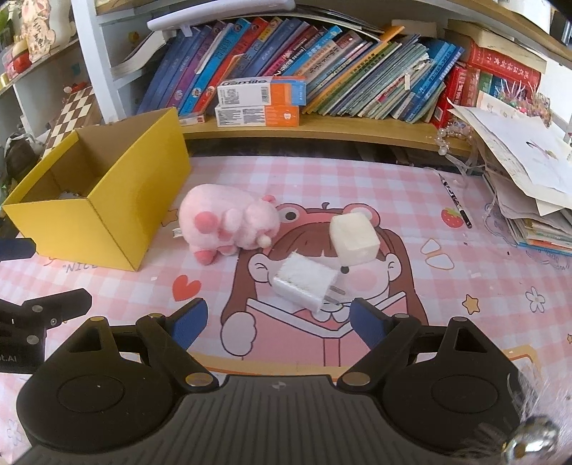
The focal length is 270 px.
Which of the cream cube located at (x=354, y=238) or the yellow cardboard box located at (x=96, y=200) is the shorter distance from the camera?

the yellow cardboard box

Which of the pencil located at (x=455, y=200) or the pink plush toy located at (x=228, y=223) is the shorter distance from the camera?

the pink plush toy

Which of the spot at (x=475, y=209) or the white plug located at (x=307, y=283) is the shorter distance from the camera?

the white plug located at (x=307, y=283)

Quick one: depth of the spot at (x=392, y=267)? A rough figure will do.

28 centimetres

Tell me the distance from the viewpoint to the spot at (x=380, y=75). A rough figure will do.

38 centimetres

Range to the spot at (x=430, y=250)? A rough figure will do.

29 centimetres

